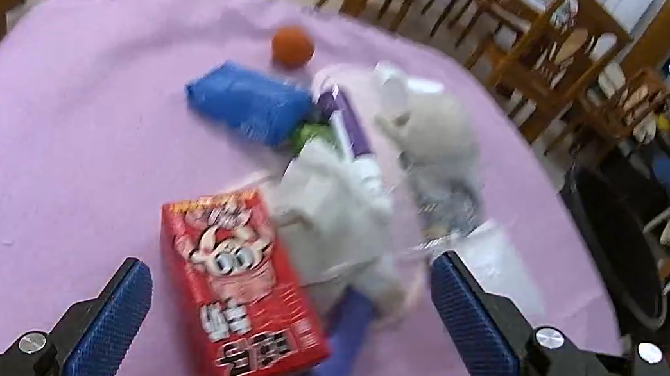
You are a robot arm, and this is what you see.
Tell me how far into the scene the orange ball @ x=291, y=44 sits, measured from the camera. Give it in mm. approx. 305 mm
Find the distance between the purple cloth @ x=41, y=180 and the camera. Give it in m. approx. 0.177 m
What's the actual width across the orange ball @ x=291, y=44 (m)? approx. 0.034 m
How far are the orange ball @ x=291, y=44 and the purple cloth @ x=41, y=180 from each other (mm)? approx. 208 mm
